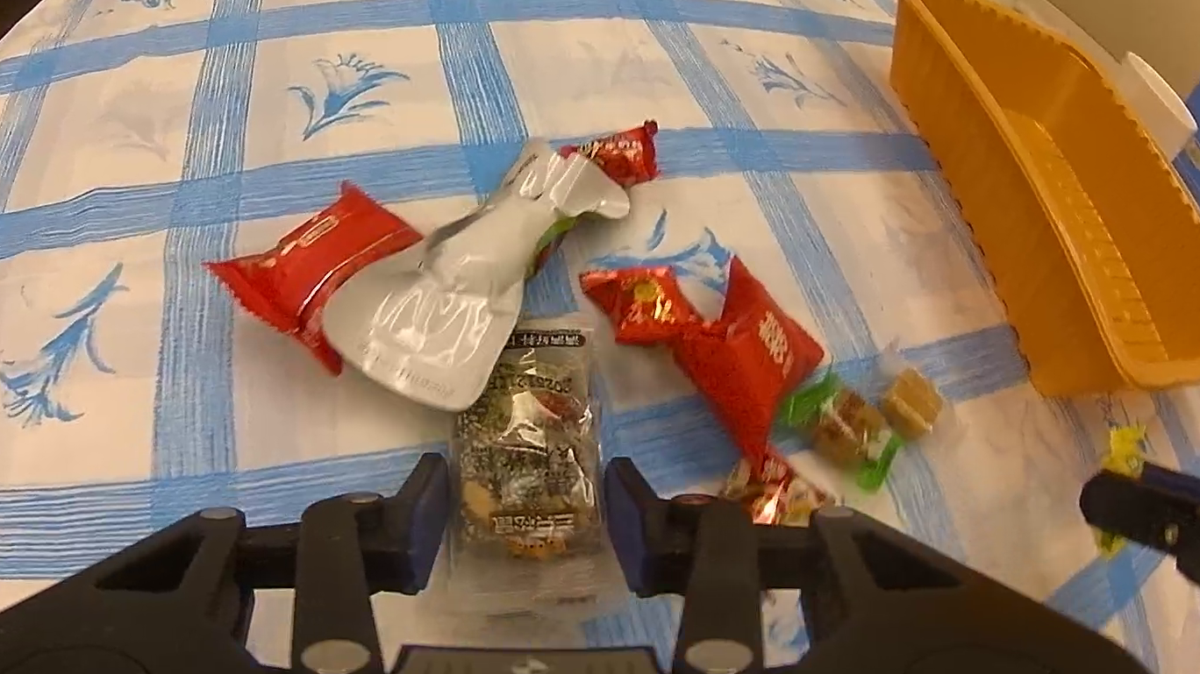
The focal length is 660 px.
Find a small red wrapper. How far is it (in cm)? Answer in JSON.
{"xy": [614, 156], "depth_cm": 23.0}
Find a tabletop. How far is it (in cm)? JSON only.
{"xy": [370, 46], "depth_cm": 28.1}
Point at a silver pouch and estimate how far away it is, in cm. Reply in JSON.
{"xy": [449, 301], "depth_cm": 17.4}
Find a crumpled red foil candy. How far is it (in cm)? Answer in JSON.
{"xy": [636, 305], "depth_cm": 19.0}
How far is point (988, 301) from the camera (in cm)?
24.6
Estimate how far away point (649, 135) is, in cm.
23.4
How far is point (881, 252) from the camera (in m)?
0.251
